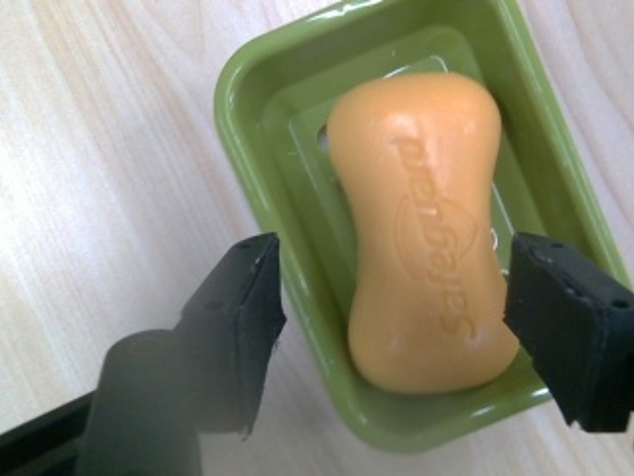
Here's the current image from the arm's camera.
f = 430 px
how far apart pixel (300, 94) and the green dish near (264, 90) 1.5 centimeters.
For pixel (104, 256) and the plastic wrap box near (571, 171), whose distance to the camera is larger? Not visible.
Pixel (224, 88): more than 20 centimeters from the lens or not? Nope.
